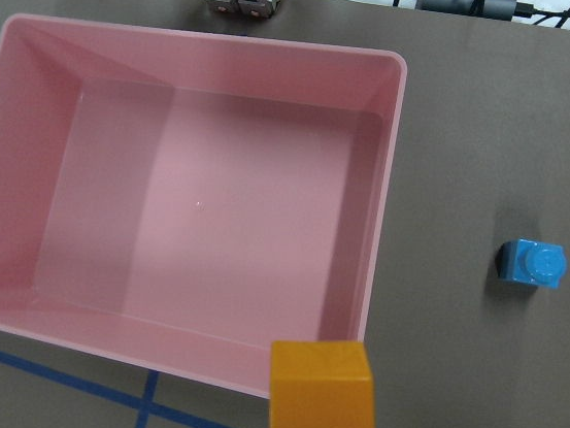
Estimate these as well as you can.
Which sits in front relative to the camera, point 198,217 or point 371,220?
point 371,220
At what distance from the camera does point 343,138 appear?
about 42.3 centimetres
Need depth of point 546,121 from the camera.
about 39.9 centimetres
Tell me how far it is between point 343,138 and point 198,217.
about 15.0 centimetres
